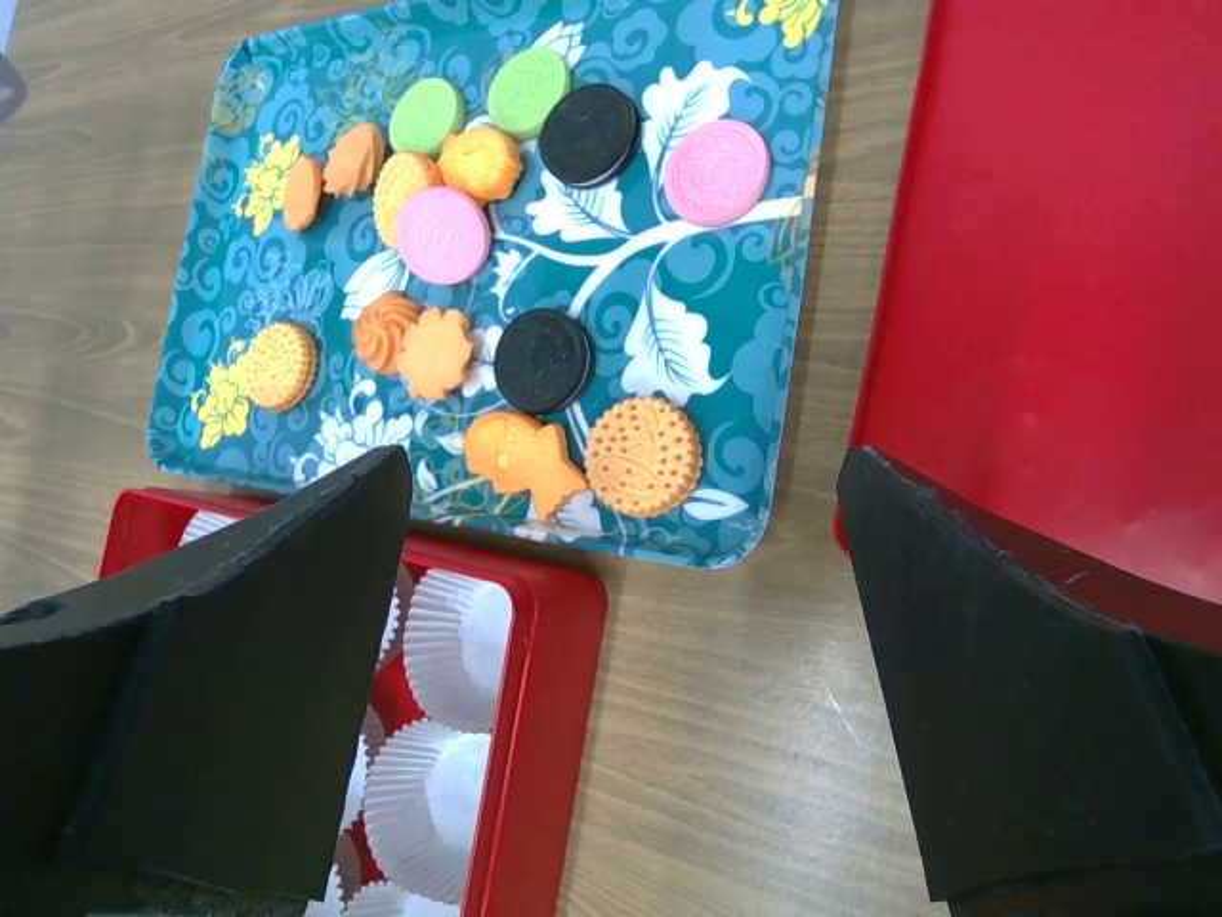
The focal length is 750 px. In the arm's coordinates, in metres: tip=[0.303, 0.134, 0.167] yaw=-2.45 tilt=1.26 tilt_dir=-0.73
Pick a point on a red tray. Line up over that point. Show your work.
Red tray: at (558, 602)
Spot straight below the gripper: (793, 626)
Gap right in the image ≈ -0.076 m
Gap up in the image ≈ 0.008 m
Image right, in the arm's axes = (cos(yaw), sin(yaw)) = (cos(-2.45), sin(-2.45)) = (-0.770, -0.638)
Image up, in the arm's axes = (-sin(yaw), cos(yaw)) = (0.638, -0.770)
Move = gap right × image right + gap up × image up = -0.076 × (-0.770, -0.638) + 0.008 × (0.638, -0.770) = (0.064, 0.042) m
Target = tip + move = (0.303, 0.134) + (0.064, 0.042) = (0.367, 0.176) m
Length of the move = √(0.064² + 0.042²) = 0.077 m
Lined up before moving (within 0.02 m)? 0.077 ≥ 0.02, so no
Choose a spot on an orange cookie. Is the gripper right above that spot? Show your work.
Orange cookie: at (642, 449)
Spot straight below the gripper: (793, 626)
Gap right in the image ≈ -0.048 m
Gap up in the image ≈ 0.068 m
Image right, in the arm's axes = (cos(yaw), sin(yaw)) = (cos(-2.45), sin(-2.45)) = (-0.770, -0.638)
Image up, in the arm's axes = (-sin(yaw), cos(yaw)) = (0.638, -0.770)
Move = gap right × image right + gap up × image up = -0.048 × (-0.770, -0.638) + 0.068 × (0.638, -0.770) = (0.080, -0.022) m
Target = tip + move = (0.303, 0.134) + (0.080, -0.022) = (0.383, 0.112) m
Length of the move = √(0.080² + (-0.022)²) = 0.083 m
Lined up (within 0.02 m)? 0.083 ≥ 0.02, so no
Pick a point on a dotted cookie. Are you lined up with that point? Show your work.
Dotted cookie: at (277, 371)
Spot straight below the gripper: (793, 626)
Gap right in the image ≈ -0.252 m
Gap up in the image ≈ 0.142 m
Image right, in the arm's axes = (cos(yaw), sin(yaw)) = (cos(-2.45), sin(-2.45)) = (-0.770, -0.638)
Image up, in the arm's axes = (-sin(yaw), cos(yaw)) = (0.638, -0.770)
Move = gap right × image right + gap up × image up = -0.252 × (-0.770, -0.638) + 0.142 × (0.638, -0.770) = (0.285, 0.051) m
Target = tip + move = (0.303, 0.134) + (0.285, 0.051) = (0.588, 0.185) m
Length of the move = √(0.285² + 0.051²) = 0.290 m
Lined up (within 0.02 m)? 0.290 ≥ 0.02, so no
